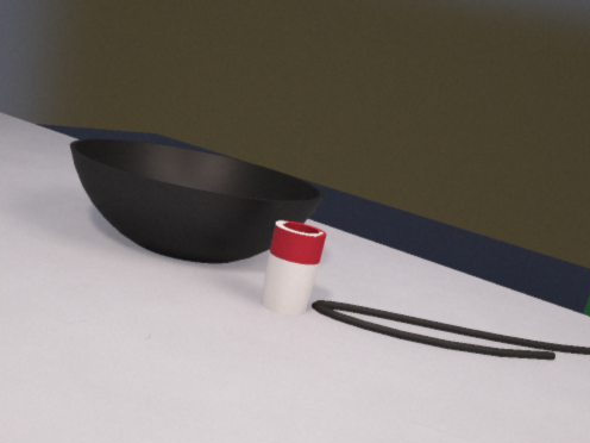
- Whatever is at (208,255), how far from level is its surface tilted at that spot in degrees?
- 36 deg
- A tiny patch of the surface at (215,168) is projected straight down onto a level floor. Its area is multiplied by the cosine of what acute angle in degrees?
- 68 deg
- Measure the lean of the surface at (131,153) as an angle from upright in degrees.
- 20 deg
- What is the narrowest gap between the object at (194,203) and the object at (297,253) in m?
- 0.017m
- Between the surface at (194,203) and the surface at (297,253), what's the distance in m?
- 0.074m
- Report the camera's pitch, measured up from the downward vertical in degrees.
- 79 deg
